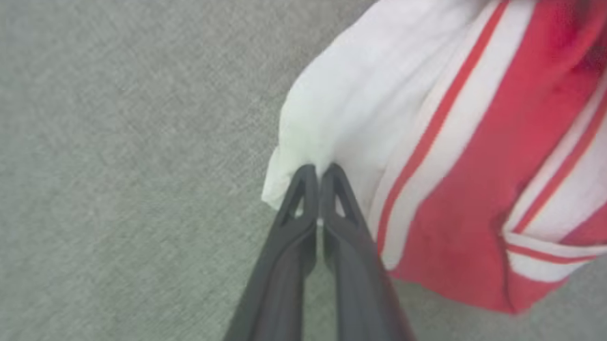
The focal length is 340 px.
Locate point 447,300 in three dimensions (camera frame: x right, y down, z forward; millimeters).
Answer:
(54, 50, 125)

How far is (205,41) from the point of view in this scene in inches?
5.50

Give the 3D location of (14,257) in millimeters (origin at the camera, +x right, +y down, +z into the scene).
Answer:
(-121, 36, 146)

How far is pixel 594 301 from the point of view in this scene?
0.396 ft

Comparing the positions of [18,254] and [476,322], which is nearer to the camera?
[476,322]

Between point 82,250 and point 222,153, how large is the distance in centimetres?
7.0

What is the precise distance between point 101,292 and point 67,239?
26 millimetres

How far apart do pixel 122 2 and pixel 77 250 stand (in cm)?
10.9

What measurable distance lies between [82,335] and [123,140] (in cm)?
7.9

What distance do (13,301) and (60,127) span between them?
75mm

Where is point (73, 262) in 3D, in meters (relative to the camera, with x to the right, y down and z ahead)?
(-0.093, 0.037, 0.141)

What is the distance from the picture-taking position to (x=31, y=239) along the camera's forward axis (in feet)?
0.476

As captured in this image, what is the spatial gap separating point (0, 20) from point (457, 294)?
0.240 m

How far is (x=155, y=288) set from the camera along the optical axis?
136mm

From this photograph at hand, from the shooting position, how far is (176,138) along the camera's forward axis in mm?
138

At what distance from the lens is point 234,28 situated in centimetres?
13.8

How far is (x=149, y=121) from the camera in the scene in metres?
0.141

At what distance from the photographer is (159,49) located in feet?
0.469

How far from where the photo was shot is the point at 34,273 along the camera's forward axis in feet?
0.472

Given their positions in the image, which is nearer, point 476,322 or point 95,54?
point 476,322
